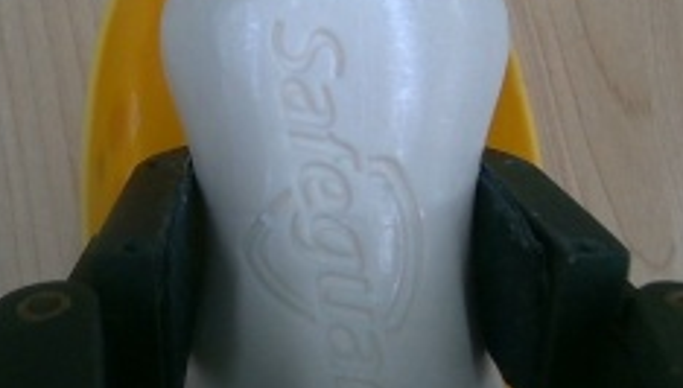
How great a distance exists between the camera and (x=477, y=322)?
0.279 ft

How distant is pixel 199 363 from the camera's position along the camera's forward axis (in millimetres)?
80

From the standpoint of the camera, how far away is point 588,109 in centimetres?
17.3

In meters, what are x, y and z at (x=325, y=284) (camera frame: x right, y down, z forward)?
(-0.002, 0.010, 0.072)

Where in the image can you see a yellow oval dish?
[129,65]

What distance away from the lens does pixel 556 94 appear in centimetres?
17.1

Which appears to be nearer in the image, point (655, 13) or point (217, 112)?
point (217, 112)

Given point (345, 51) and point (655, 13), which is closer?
point (345, 51)

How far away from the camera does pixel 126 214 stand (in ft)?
0.243

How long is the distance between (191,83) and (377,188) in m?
0.025

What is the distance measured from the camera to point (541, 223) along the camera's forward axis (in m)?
0.075

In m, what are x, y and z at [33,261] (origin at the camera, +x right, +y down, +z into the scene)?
(-0.074, 0.016, 0.146)

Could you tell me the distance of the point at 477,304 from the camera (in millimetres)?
86

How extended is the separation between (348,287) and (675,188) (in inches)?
5.42

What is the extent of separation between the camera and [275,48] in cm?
6.9

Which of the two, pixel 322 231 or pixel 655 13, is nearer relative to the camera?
pixel 322 231
